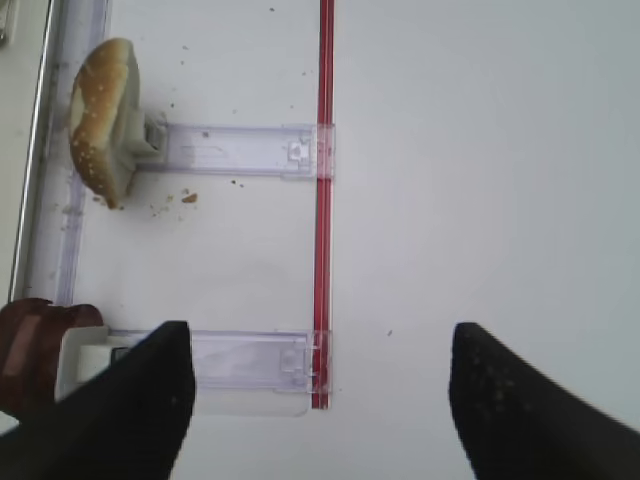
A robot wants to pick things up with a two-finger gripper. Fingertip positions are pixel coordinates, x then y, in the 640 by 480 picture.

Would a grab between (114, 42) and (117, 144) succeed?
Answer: No

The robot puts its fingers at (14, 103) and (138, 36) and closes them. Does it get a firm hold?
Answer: No

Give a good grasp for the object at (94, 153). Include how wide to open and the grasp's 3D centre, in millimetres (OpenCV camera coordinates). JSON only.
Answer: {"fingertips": [[54, 124], [167, 122]], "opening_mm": 64, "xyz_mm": [-121, -58, 282]}

